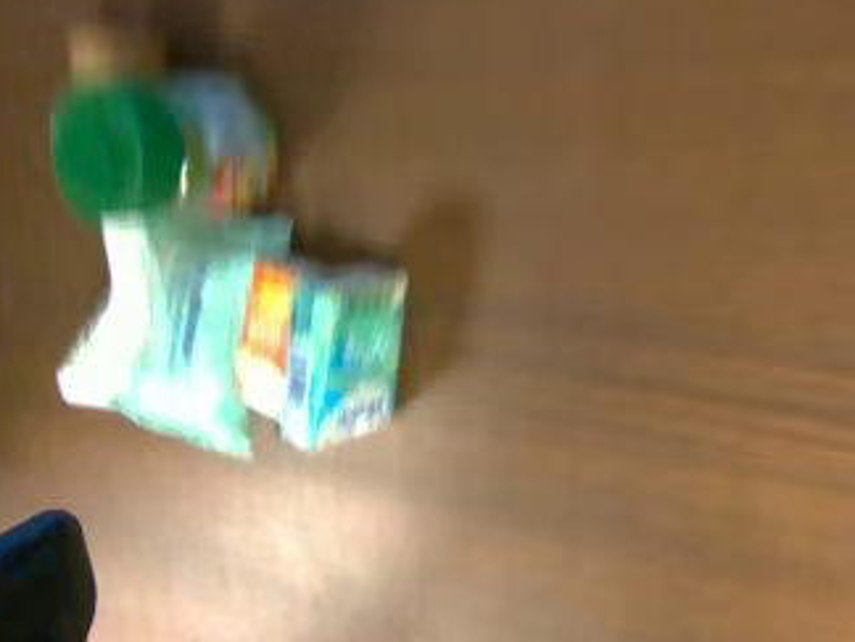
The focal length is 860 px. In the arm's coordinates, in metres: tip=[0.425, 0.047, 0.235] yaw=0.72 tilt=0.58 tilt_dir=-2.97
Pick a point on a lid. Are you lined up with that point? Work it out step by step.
Lid: at (117, 141)
Spot straight below the gripper: (848, 267)
Gap right in the picture ≈ -0.290 m
Gap up in the picture ≈ 0.042 m
Picture right, in the arm's axes = (cos(yaw), sin(yaw)) = (cos(0.72), sin(0.72)) = (0.752, 0.659)
Picture up, in the arm's axes = (-sin(yaw), cos(yaw)) = (-0.659, 0.752)
Move = gap right × picture right + gap up × picture up = -0.290 × (0.752, 0.659) + 0.042 × (-0.659, 0.752) = (-0.246, -0.160) m
Target = tip + move = (0.425, 0.047) + (-0.246, -0.160) = (0.179, -0.113) m
Distance to move = √((-0.246)² + (-0.160)²) = 0.293 m
Lined up (within 0.02 m)? 0.293 ≥ 0.02, so no
